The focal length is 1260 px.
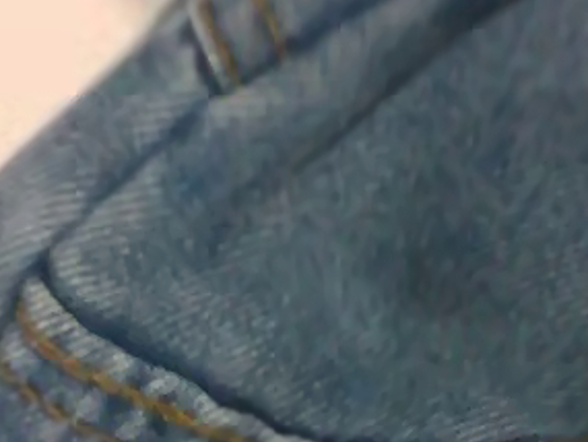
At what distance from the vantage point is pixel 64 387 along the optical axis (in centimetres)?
17.4

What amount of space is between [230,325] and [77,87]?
0.041 meters

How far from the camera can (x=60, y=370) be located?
174mm

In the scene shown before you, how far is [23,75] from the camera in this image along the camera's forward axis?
0.184 metres

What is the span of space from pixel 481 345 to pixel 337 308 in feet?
0.067

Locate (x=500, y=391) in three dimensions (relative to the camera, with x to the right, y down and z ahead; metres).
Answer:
(0.028, 0.023, 0.170)

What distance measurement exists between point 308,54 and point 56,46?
0.127ft

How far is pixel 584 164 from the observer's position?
0.164 metres

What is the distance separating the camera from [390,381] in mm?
171

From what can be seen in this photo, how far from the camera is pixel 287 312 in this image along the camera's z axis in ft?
0.557

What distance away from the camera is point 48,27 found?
0.183m

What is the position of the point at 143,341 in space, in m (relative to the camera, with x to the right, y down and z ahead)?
(-0.021, 0.017, 0.173)

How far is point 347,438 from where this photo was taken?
173mm

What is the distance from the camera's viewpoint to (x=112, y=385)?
6.83 inches

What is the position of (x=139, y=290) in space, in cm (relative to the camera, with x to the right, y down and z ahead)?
(-2.1, 0.9, 17.2)

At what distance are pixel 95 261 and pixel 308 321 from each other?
0.030m

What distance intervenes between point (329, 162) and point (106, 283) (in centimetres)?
3.5
